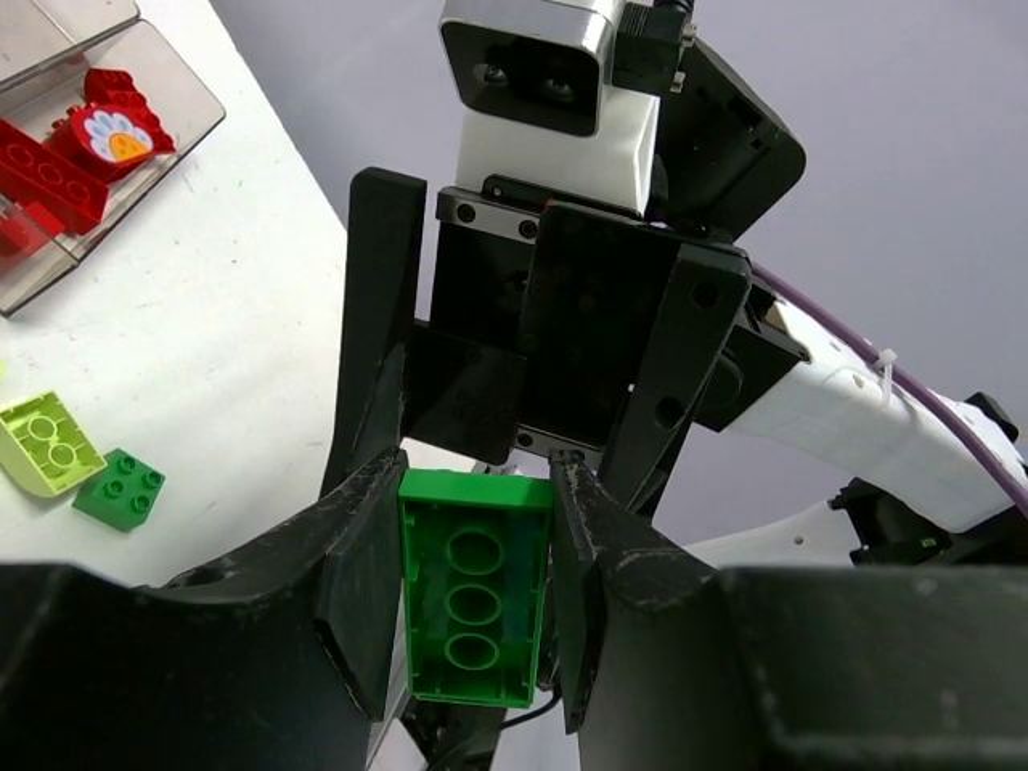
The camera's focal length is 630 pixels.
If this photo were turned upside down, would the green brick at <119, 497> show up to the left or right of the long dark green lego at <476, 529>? right
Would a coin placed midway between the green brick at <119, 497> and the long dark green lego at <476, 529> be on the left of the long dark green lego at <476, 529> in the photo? yes
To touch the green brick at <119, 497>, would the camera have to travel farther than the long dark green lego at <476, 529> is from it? yes
